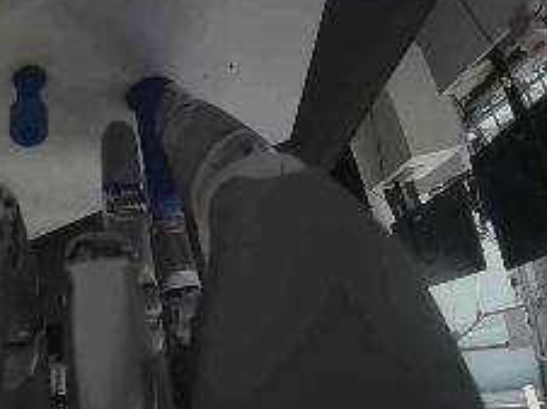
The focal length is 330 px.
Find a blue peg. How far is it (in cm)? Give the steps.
Pixel: (30, 102)
Endpoints: (29, 66), (29, 148)
Span in pixels = 148 - 66 = 82 px
Physical span: about 2.4 cm
Depth = focal length * physical span / span in pixels = 330 * 2.4 / 82 = 9.7 cm
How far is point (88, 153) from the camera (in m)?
0.16
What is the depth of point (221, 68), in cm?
14.2
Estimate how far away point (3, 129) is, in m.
0.11
